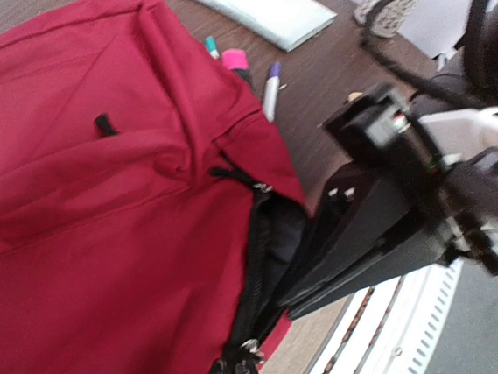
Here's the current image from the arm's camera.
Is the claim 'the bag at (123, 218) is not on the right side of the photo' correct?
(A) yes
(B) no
A
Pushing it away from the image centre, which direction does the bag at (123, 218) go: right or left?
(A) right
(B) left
B
